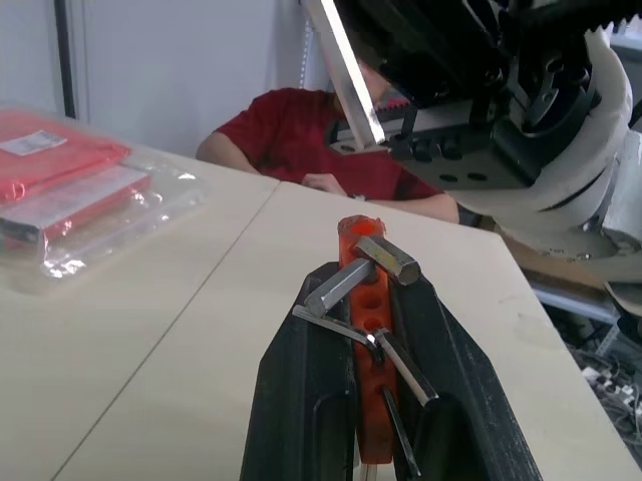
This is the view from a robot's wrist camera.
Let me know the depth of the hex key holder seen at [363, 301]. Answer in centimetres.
approx. 8 cm
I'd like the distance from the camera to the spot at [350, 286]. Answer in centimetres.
approx. 7 cm
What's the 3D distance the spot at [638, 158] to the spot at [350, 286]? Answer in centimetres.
approx. 15 cm
